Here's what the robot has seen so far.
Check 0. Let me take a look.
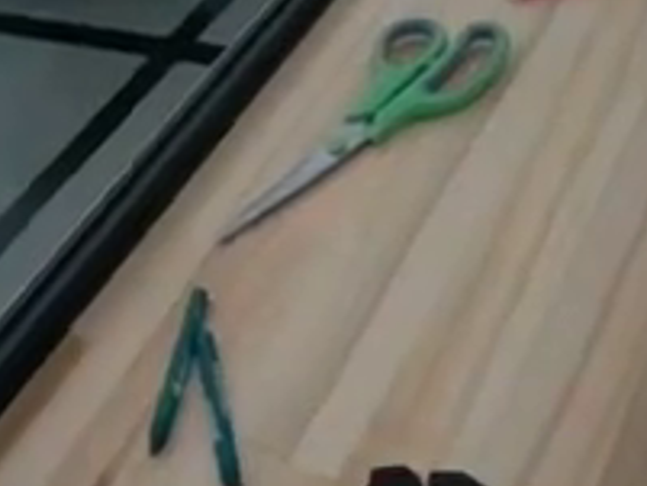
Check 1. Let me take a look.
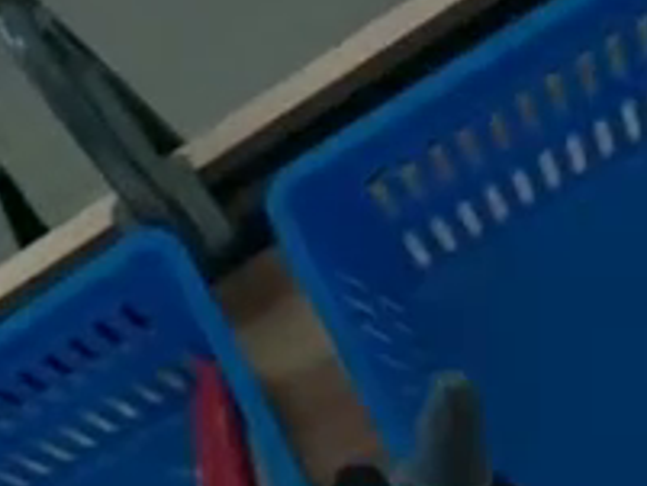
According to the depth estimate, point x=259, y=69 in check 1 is 134.0cm from the camera.
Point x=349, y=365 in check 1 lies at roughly 19.4cm from the camera.
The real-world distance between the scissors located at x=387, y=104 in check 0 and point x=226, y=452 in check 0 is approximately 21.6cm.
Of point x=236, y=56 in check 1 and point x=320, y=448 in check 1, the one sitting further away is point x=236, y=56 in check 1.
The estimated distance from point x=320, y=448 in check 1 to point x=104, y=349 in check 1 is 5.6cm.
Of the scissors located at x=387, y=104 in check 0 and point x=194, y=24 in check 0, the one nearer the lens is the scissors located at x=387, y=104 in check 0.
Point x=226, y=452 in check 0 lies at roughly 40.6cm from the camera.
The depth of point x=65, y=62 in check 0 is 229.9cm.
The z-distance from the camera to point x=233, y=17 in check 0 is 229.4cm.
